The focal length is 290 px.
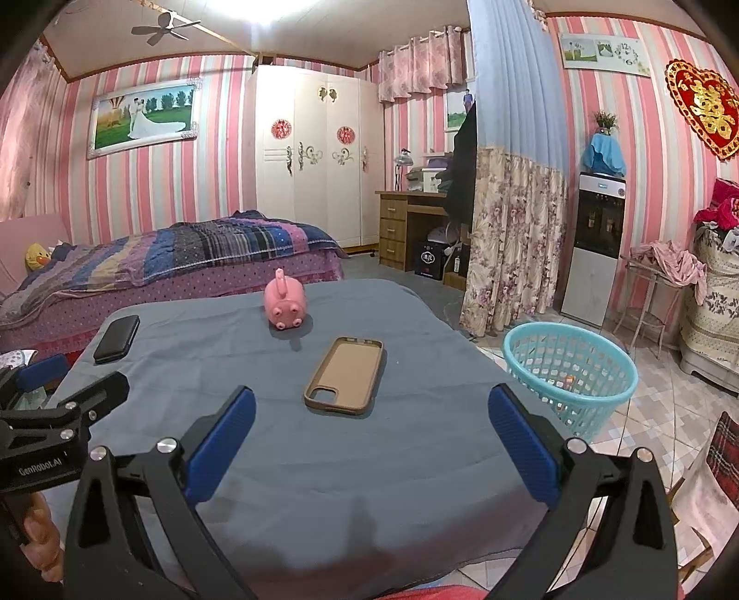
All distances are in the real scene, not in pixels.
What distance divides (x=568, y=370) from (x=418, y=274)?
210.0 cm

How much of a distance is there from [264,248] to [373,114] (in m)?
2.587

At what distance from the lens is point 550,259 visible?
148.1 cm

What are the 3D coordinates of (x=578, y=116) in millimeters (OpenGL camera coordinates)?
(1623, 1464, -1396)

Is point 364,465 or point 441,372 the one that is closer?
point 364,465

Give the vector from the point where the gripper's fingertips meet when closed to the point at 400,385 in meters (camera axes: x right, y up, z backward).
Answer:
(0.037, -0.065, -0.215)

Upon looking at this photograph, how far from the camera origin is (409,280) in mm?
2369

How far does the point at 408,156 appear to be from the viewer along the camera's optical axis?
2.484m

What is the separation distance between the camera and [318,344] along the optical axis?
43.4 centimetres

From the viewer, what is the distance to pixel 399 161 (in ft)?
8.315

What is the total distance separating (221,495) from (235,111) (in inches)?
137.82

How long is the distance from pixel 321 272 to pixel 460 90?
2.318 meters

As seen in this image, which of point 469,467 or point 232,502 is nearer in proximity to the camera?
point 232,502

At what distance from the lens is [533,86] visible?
1044 millimetres

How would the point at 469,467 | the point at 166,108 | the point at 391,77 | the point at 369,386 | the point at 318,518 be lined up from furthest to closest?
1. the point at 391,77
2. the point at 166,108
3. the point at 369,386
4. the point at 469,467
5. the point at 318,518

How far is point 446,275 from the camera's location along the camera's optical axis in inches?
89.24

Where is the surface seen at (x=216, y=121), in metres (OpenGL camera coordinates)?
(-1.689, 2.014, -2.326)

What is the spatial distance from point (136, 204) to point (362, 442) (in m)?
3.280

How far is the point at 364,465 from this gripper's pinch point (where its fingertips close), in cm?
15.4

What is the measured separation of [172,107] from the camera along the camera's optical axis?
6.338 feet

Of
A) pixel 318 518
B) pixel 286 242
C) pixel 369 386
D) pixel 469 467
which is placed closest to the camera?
pixel 318 518

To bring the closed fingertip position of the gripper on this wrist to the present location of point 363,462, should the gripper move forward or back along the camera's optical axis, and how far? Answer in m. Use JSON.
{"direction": "forward", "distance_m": 0.109}

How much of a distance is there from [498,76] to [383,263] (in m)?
2.110

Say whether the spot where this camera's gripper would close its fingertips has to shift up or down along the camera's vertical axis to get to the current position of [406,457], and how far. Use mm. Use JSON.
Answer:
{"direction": "down", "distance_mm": 110}

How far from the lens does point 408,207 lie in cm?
239.7

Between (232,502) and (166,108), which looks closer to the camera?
(232,502)

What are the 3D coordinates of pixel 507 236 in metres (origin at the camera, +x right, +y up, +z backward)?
(0.668, 0.325, -1.240)
